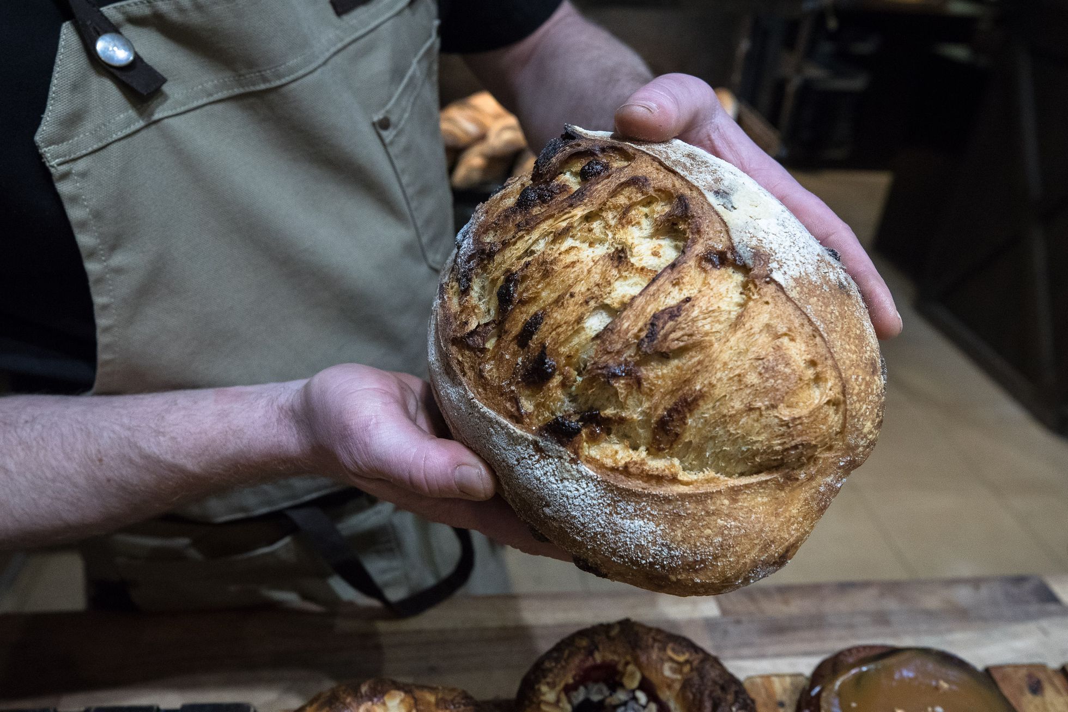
the round sourdough loaf at (654, 363) real width: 0.215 metres
the round sourdough loaf at (654, 363) depth estimate: 0.432 metres
